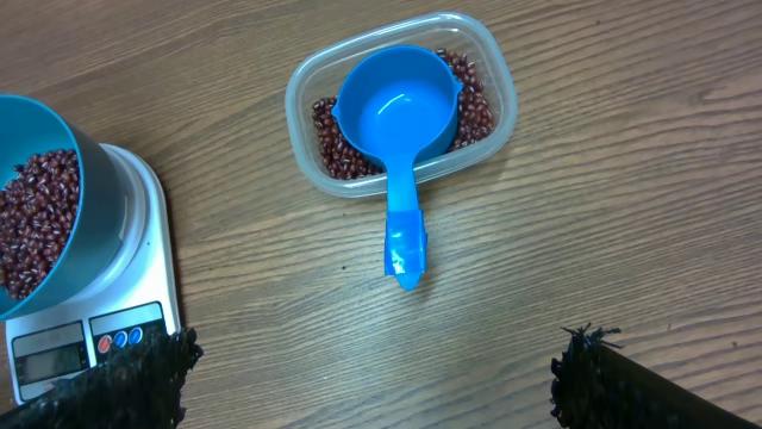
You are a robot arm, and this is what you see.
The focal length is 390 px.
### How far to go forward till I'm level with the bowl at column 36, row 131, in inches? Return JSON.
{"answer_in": 9.5}

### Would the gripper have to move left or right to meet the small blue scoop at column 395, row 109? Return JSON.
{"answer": "right"}

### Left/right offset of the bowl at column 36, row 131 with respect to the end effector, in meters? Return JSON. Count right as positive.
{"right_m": -0.283}

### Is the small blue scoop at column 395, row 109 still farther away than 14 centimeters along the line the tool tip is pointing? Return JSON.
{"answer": true}

